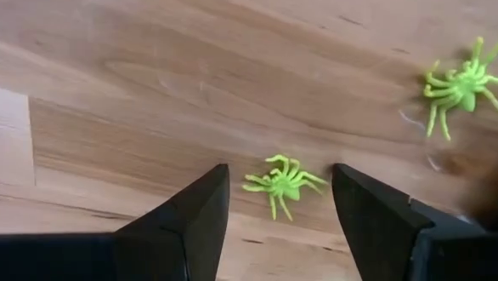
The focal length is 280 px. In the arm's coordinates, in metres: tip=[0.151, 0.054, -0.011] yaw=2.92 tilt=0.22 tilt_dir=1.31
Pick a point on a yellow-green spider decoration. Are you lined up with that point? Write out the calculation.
Yellow-green spider decoration: pixel (453, 94)
Going straight down, the gripper lands at: (285, 173)
Error right in the image ≈ 0.054 m
Error up in the image ≈ 0.035 m
Image right, in the arm's axes = (cos(yaw), sin(yaw)) = (cos(2.92), sin(2.92)) = (-0.976, 0.220)
Image up, in the arm's axes = (-sin(yaw), cos(yaw)) = (-0.220, -0.976)
Move = error right * image right + error up * image up = 0.054 * (-0.976, 0.220) + 0.035 * (-0.220, -0.976) = (-0.060, -0.022) m
Target = tip + move = (0.151, 0.054) + (-0.060, -0.022) = (0.091, 0.032) m
Distance to move = sqrt((-0.060)^2 + (-0.022)^2) = 0.064 m
Lined up (within 0.02 m)? 0.064 >= 0.02, so no
